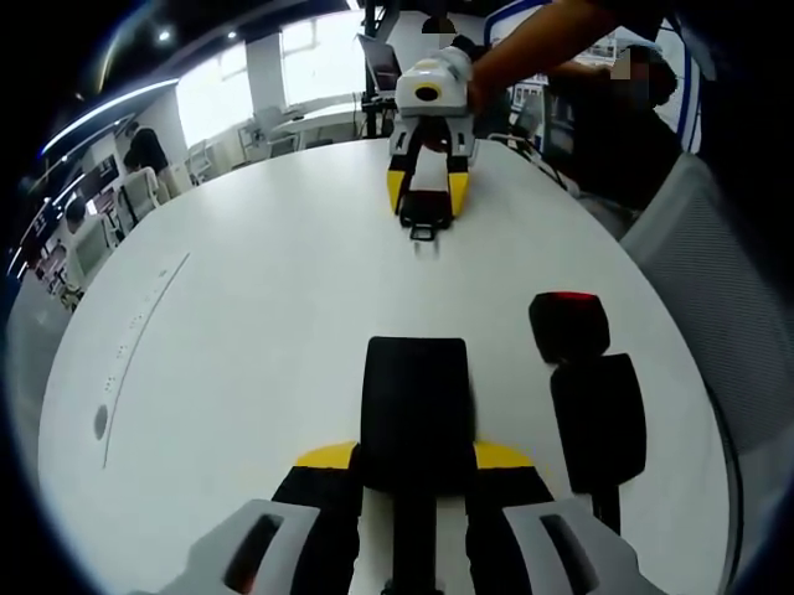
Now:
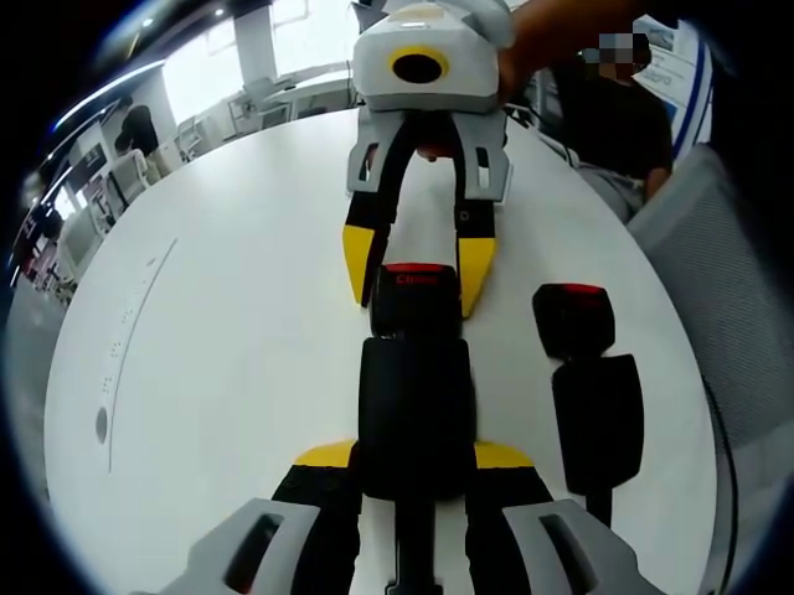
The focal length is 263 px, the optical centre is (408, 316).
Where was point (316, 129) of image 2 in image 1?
[324, 159]
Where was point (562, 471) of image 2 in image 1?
[565, 470]
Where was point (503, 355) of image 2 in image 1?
[501, 361]
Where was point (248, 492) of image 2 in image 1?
[248, 493]
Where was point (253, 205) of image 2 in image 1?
[264, 226]
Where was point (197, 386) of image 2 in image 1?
[202, 388]
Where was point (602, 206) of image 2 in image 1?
[596, 224]
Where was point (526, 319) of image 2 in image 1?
[523, 328]
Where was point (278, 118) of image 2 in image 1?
[286, 148]
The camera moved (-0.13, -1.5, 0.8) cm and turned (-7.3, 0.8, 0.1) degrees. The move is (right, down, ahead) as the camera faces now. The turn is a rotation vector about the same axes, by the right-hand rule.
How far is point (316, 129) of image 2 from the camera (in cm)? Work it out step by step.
In image 1: (324, 159)
Lens distortion: too large to triangulate
Estimated depth ≈ 38.9 cm
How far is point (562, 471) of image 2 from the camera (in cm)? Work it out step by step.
In image 1: (565, 470)
Lens distortion: too large to triangulate
Estimated depth ≈ 10.8 cm
